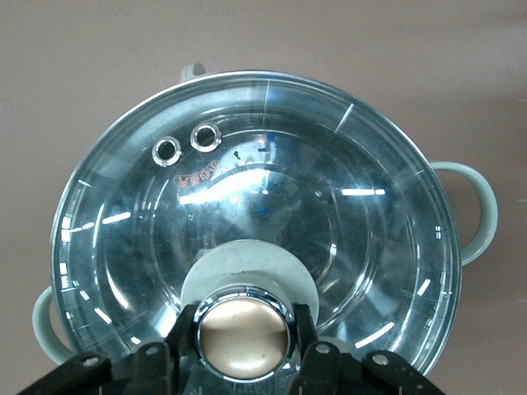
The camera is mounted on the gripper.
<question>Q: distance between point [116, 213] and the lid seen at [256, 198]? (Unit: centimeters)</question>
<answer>8.8 centimetres</answer>
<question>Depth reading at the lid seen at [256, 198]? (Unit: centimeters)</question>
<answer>20.5 centimetres</answer>
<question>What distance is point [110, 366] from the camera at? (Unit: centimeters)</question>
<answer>11.0 centimetres</answer>
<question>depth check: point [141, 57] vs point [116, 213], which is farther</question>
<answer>Point [141, 57]</answer>
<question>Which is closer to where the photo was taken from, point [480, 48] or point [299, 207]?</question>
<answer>Point [299, 207]</answer>
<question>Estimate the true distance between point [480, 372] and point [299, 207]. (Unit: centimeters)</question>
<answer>31.2 centimetres</answer>
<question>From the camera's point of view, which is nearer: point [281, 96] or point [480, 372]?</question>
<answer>Point [281, 96]</answer>
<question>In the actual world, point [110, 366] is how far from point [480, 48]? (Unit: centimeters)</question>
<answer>36.6 centimetres</answer>
